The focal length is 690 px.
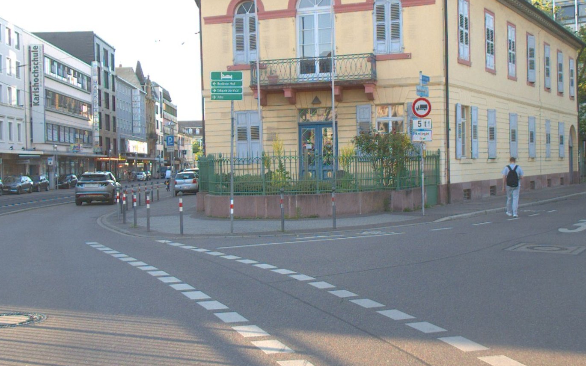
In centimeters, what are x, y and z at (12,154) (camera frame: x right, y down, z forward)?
(-2681, -262, 6569)

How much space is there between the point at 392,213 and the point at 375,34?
818cm

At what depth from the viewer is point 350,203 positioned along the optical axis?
2056 cm

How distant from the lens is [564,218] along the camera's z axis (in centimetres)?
1806

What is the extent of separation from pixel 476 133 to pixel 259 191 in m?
11.9

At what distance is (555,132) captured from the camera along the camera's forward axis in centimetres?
4114

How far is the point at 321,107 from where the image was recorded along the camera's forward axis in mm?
28471

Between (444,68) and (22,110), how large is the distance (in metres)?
55.8

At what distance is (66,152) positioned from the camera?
259 ft

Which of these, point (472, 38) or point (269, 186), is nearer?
point (269, 186)

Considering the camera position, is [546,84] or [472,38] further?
[546,84]

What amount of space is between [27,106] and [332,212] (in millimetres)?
59654

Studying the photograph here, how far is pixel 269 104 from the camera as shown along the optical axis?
27.2 meters

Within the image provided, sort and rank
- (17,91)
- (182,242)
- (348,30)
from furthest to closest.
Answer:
(17,91) > (348,30) > (182,242)

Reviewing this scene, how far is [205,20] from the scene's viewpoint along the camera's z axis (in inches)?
1095

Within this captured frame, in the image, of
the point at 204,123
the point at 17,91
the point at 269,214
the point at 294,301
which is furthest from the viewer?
the point at 17,91

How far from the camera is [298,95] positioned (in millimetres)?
26885

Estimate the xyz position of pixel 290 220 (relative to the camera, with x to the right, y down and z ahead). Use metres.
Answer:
(-0.05, 0.98, 18.76)

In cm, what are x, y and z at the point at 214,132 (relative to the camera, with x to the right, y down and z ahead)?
(-318, -195, 2791)

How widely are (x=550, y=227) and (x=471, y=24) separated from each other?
48.2 feet

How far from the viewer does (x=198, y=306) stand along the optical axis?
298 inches

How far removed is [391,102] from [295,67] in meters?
3.91

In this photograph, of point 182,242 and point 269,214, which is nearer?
point 182,242
